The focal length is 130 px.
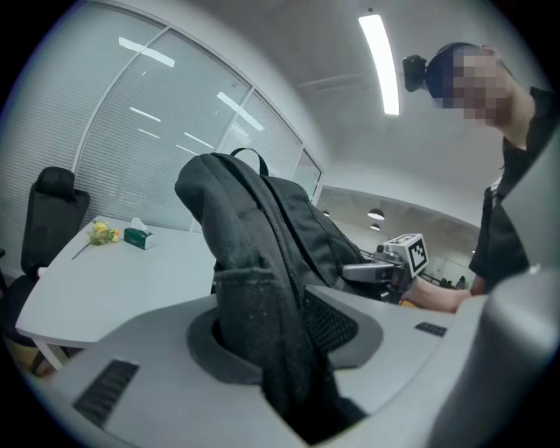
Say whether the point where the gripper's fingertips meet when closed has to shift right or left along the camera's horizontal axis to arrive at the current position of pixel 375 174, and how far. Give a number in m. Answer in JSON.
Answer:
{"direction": "right", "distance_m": 1.782}

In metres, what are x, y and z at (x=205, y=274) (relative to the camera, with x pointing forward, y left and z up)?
(0.614, 0.403, -0.270)

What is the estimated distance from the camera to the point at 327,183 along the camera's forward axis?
2.59 m

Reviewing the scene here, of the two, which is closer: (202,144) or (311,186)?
(202,144)

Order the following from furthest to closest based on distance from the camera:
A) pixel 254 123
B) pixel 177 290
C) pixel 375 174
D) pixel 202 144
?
1. pixel 375 174
2. pixel 254 123
3. pixel 202 144
4. pixel 177 290

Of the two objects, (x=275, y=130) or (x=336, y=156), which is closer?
(x=275, y=130)

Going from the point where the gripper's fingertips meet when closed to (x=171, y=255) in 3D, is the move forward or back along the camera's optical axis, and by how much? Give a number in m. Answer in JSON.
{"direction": "forward", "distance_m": 0.497}

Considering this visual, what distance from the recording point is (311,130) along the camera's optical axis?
1884 millimetres

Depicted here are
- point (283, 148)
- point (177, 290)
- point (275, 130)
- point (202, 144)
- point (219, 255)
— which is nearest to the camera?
point (219, 255)

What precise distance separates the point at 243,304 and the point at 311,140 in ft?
8.03

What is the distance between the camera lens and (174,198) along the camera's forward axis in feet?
2.96

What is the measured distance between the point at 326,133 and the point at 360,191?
1.32 meters

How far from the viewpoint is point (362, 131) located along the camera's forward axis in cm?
214.7

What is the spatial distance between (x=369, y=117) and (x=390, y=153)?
84.1 centimetres

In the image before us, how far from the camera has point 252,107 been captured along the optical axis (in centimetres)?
111.0

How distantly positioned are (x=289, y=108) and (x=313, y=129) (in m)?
0.66

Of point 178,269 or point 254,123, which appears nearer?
point 178,269

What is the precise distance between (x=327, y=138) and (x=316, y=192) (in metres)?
1.13

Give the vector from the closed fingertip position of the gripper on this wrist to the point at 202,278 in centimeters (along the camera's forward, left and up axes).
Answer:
(46.5, 40.4, -22.5)

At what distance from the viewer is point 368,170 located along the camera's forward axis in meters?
2.21

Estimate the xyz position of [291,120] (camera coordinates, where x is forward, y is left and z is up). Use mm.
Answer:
(1535, -137, 1408)

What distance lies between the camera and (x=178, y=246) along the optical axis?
0.74 meters

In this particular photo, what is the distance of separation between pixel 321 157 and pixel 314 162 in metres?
0.23

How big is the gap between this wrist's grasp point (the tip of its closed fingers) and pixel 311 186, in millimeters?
2549

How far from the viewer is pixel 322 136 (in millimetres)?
2155

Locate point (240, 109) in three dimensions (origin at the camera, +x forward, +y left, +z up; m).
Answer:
(1.032, 0.409, 1.119)

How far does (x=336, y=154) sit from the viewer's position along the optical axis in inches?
102.81
